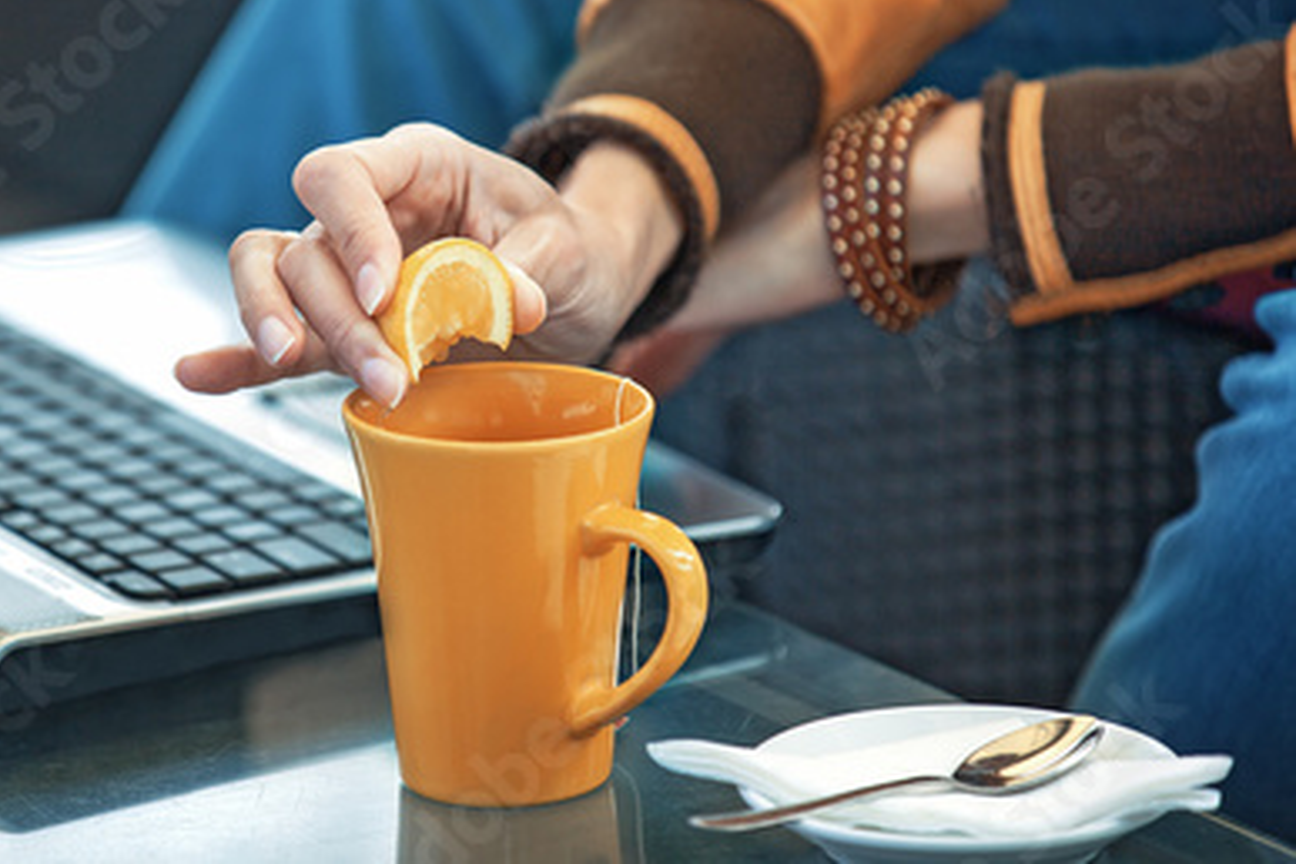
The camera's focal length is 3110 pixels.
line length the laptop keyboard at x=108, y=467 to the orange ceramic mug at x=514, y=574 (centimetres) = 23.3
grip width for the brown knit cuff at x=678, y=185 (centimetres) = 7.1
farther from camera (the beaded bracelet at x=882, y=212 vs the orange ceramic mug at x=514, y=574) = beaded bracelet
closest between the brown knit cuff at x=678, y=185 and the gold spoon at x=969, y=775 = gold spoon
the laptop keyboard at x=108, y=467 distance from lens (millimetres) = 971
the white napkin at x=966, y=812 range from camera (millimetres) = 756
